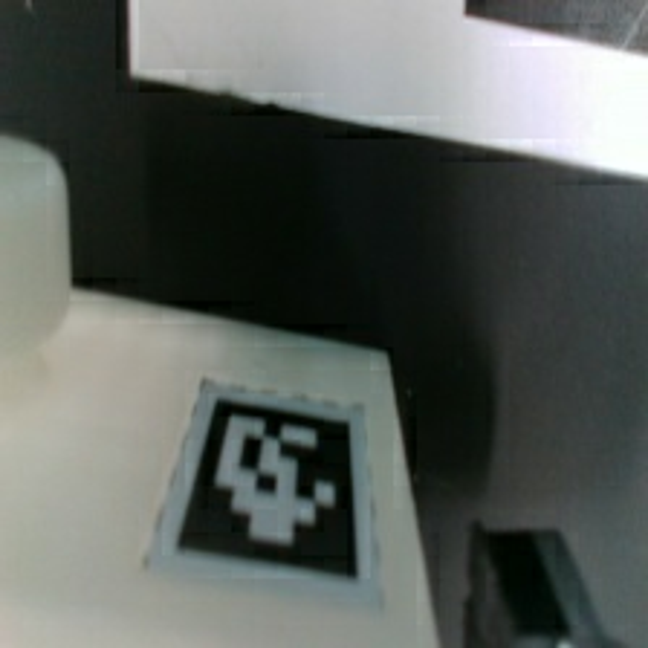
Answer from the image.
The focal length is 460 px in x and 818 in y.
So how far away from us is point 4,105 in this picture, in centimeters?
About 7.6 centimeters from the camera.
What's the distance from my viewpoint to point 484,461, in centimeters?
I'd estimate 9.0 centimeters.
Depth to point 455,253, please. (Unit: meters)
Around 0.082 meters.
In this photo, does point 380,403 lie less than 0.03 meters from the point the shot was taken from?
no
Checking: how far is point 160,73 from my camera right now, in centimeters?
Depth: 7.5 centimeters.
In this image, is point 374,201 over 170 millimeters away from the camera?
no
